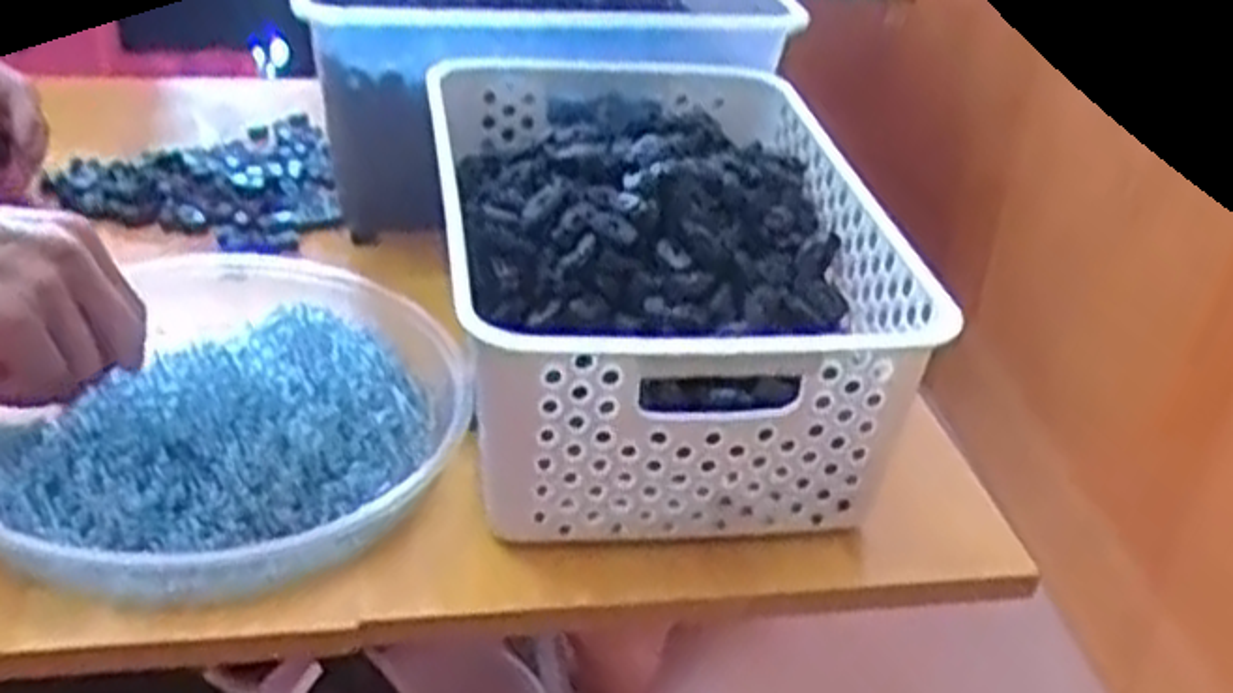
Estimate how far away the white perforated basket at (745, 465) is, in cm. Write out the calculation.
Endpoints: (451, 300), (955, 303)
Physical size: about 25.3 cm
Apparent size = sqrt((955 - 451)^2 + (303 - 300)^2) = 504 px
Focal length: about 1320 px
Distance from the camera = focal length * physical size / apparent size = 1320 * 25.3 / 504 = 66.3 cm
